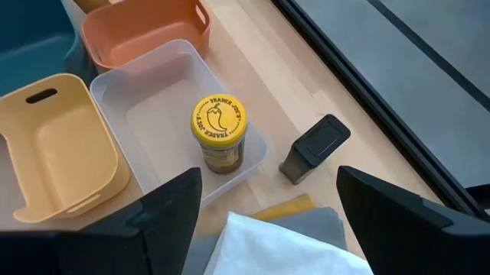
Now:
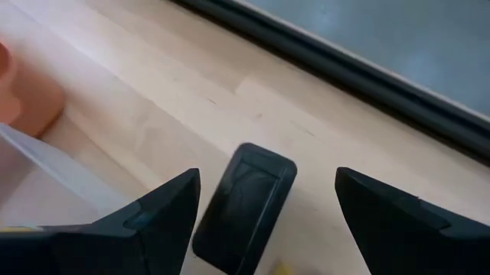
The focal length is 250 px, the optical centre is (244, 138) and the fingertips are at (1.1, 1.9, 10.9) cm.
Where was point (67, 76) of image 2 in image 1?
[214, 37]
